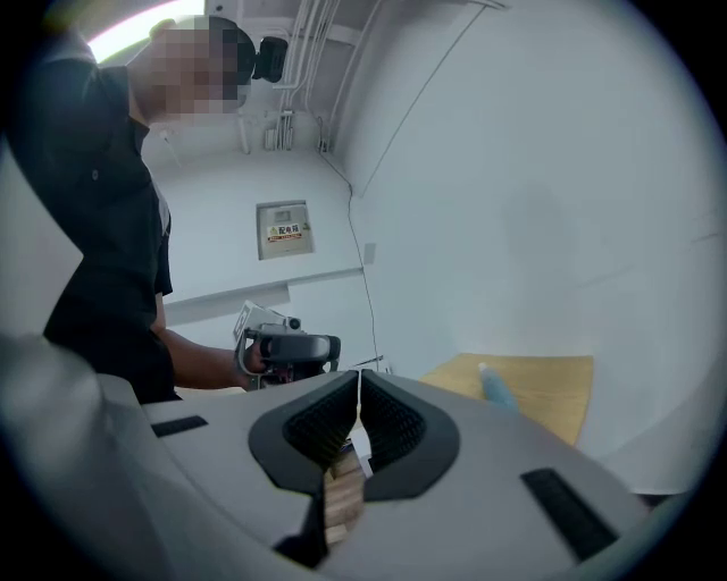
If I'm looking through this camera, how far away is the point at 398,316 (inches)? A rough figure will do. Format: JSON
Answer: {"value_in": 51}
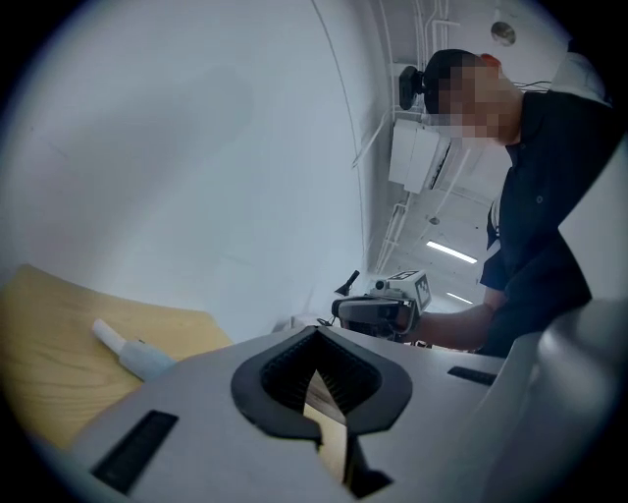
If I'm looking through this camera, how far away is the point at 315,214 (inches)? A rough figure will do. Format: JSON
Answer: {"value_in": 37}
